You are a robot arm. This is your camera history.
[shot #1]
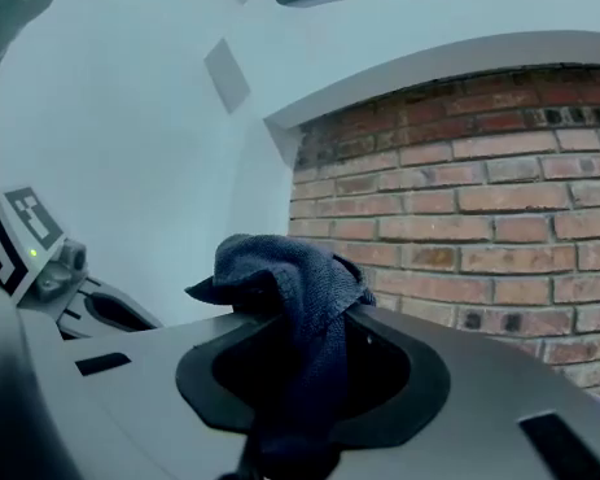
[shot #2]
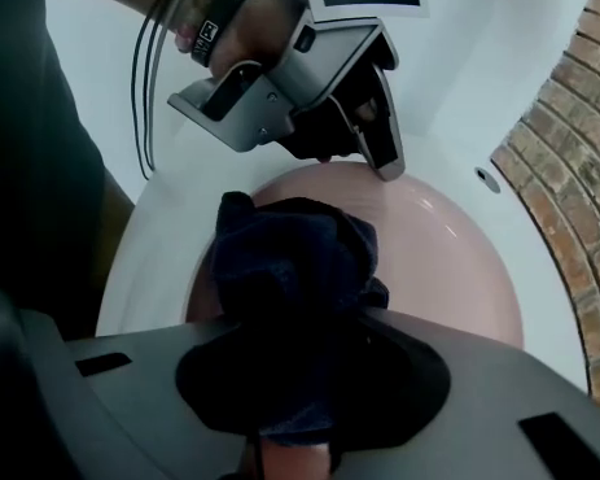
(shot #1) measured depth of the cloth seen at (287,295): 10.1 centimeters
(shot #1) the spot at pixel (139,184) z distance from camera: 37.6 centimeters
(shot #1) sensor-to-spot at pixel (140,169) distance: 38.0 centimeters
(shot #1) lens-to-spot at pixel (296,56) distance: 44.8 centimeters
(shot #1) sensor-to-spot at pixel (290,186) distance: 64.1 centimeters
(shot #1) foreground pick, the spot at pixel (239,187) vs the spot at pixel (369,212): The spot at pixel (369,212)
